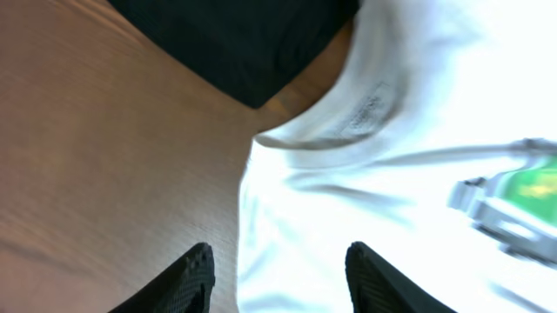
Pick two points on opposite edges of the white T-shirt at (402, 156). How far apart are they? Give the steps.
Real size ≈ 21.5 cm
Edges: (250, 156), (520, 156)
Apparent size = 520 - 250 = 270 px
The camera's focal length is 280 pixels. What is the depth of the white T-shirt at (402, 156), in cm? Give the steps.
Depth = focal length * real size / apparent size = 280 * 21.5 / 270 = 22.3 cm
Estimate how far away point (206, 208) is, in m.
0.23
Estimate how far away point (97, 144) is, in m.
0.23
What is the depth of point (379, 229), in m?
0.23
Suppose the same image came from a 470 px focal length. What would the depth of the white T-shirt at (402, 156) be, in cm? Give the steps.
Depth = focal length * real size / apparent size = 470 * 21.5 / 270 = 37.4 cm
